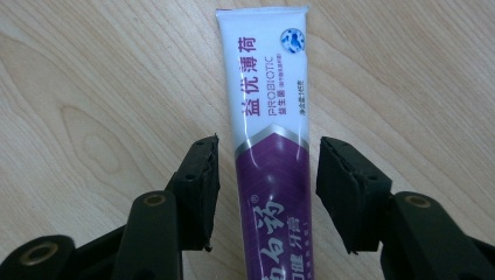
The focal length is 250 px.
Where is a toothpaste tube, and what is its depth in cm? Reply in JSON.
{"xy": [263, 32], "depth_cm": 12.0}
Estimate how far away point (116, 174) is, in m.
0.130
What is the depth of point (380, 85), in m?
0.131
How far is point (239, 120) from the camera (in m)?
0.114
